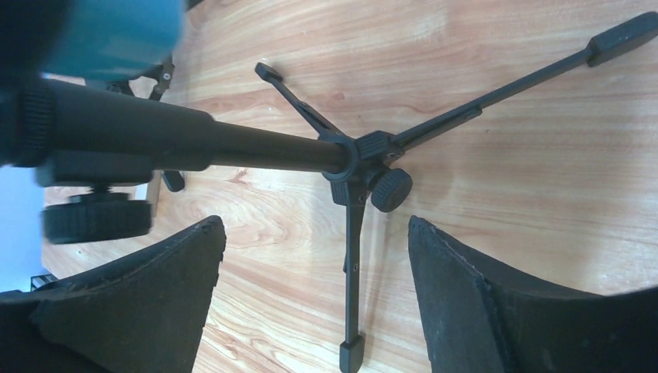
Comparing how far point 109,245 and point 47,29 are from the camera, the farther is point 109,245.
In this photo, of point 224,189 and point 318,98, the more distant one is point 224,189.
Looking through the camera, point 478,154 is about 6 inches away.
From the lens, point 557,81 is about 6 inches away.
